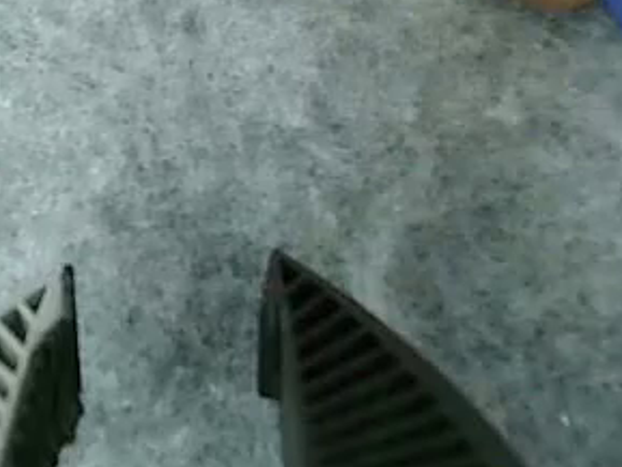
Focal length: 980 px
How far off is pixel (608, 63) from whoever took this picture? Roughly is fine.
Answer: 15 cm
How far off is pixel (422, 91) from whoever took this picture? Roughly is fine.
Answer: 15 cm
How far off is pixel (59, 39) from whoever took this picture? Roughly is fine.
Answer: 15 cm
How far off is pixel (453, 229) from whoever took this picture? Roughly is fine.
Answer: 15 cm
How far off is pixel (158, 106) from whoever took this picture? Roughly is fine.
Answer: 15 cm
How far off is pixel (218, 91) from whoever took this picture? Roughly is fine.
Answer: 15 cm
